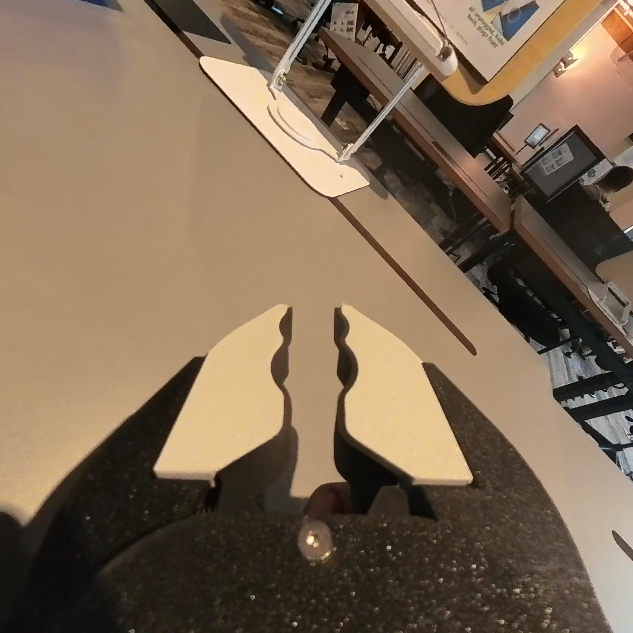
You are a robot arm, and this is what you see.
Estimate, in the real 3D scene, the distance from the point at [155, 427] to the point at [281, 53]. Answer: 422 cm
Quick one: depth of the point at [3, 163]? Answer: 17 cm
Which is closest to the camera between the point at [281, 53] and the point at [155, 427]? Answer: the point at [155, 427]
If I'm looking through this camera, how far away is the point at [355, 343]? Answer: 10 cm
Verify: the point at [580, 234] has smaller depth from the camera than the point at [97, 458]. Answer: no
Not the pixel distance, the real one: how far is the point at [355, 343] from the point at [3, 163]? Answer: 22 cm
